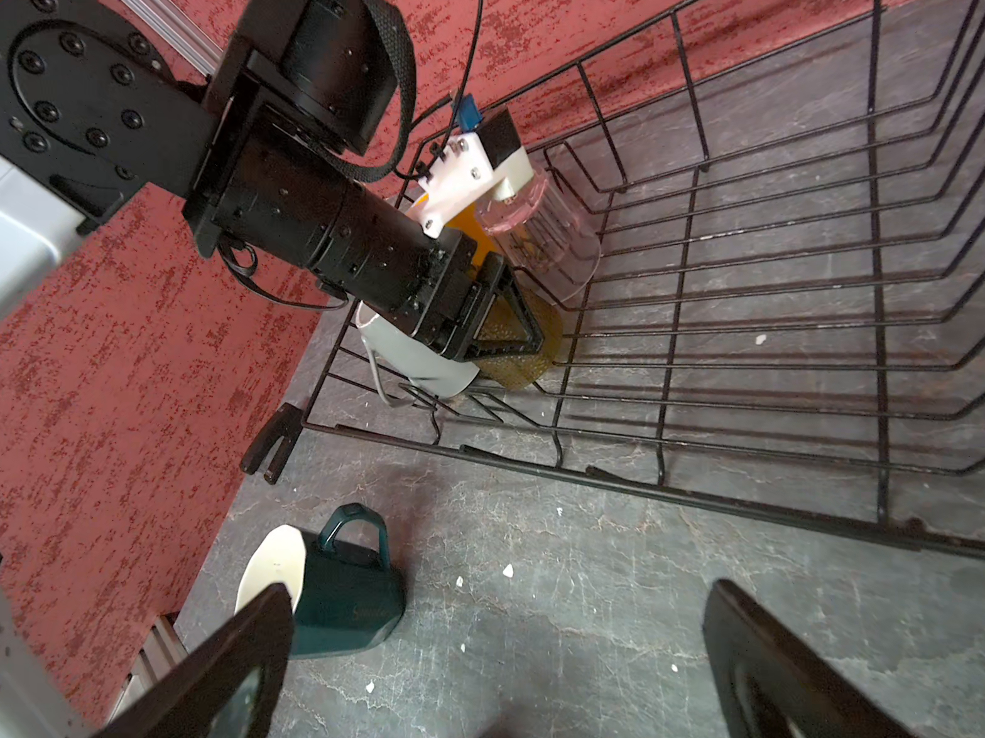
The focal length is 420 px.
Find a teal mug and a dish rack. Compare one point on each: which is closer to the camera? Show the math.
Teal mug: at (342, 582), depth ~ 31.7 cm
Dish rack: at (836, 312), depth ~ 27.0 cm
Depths: 27.0 < 31.7
Closer: dish rack
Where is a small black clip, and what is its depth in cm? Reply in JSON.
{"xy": [283, 427], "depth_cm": 59.3}
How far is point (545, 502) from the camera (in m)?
0.335
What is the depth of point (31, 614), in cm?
52.9
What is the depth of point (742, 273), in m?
0.317
